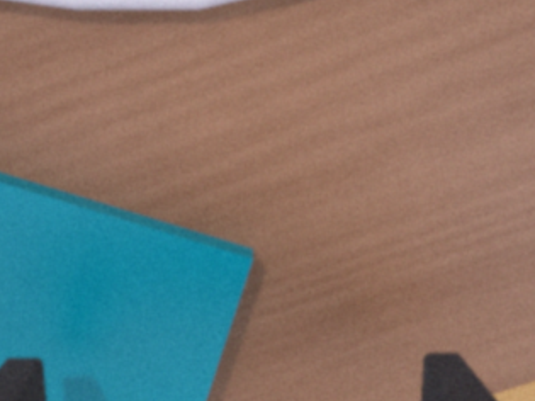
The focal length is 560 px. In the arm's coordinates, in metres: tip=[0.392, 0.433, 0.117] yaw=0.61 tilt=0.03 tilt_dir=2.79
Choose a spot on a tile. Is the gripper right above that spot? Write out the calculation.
Tile: pixel (68, 306)
Going straight down, the gripper lands at: (237, 338)
Error right in the picture ≈ -0.041 m
Error up in the picture ≈ 0.013 m
Picture right, in the arm's axes = (cos(yaw), sin(yaw)) = (cos(0.61), sin(0.61)) = (0.820, 0.573)
Picture up, in the arm's axes = (-sin(yaw), cos(yaw)) = (-0.573, 0.820)
Move = error right × picture right + error up × picture up = -0.041 × (0.820, 0.573) + 0.013 × (-0.573, 0.820) = (-0.041, -0.013) m
New position = tip + move = (0.392, 0.433) + (-0.041, -0.013) = (0.351, 0.420) m
Length of the move = √((-0.041)² + (-0.013)²) = 0.043 m
Lined up (within 0.02 m)? 0.043 ≥ 0.02, so no
